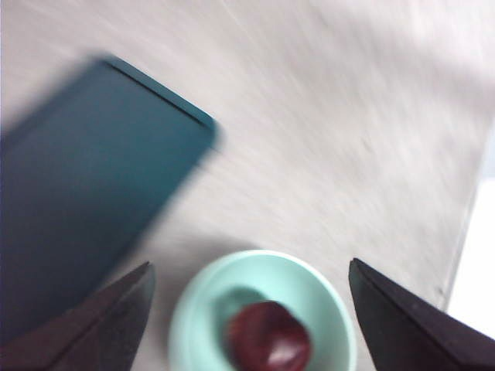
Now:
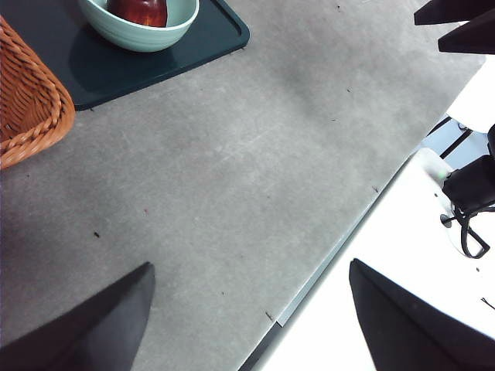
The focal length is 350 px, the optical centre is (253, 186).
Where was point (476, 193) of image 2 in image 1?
out of view
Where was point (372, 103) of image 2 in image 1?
[402, 150]
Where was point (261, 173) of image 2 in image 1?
hidden
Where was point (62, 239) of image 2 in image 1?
out of view
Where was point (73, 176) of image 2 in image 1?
out of view
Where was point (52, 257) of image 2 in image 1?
out of view
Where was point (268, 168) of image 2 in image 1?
hidden
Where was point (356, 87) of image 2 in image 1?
[376, 135]
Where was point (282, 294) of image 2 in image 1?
out of view
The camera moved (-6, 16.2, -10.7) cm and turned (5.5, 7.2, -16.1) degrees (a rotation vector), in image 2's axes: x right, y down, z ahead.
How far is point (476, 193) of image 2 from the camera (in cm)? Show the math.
Match in image 1: out of view, so can't triangulate
Depth by eye ≈ 44.1 cm
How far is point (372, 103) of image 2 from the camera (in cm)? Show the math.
Match in image 1: (402, 150)
Lens distortion: small
Without the rotation = (402, 150) rotated by (-5.5, -7.2, 16.1) degrees = (352, 219)
Parallax in y = 219 − 103 = 116 px
Pixels from centre = 219 − 186 = 33 px
Depth = (focal length × move down − pixels from centre × move ahead) ÷ parallax = (350 × 16.2 − 33 × (-10.7)) ÷ 116 = (5670 − (-353.1)) ÷ 116 = 6023.1 ÷ 116 = 51.9 cm
